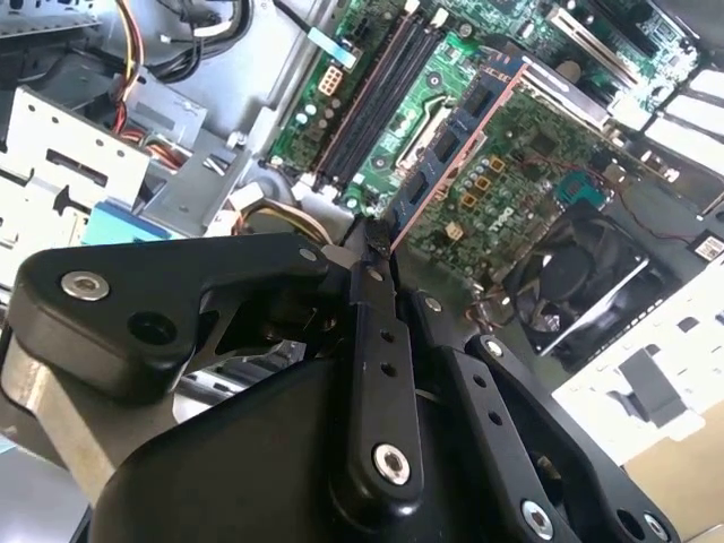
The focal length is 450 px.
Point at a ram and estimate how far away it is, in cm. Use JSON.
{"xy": [453, 138], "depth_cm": 14.9}
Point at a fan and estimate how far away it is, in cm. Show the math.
Position in the image: (577, 273)
Edges: (528, 338), (630, 236)
Size in the image = sqrt((630 - 528)^2 + (338 - 236)^2) = 144 px
True size: about 9.4 cm
Distance = focal length * true size / size in the image = 450 * 9.4 / 144 = 29.4 cm
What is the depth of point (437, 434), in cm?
8.1
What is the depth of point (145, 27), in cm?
32.6
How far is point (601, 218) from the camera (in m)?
0.309
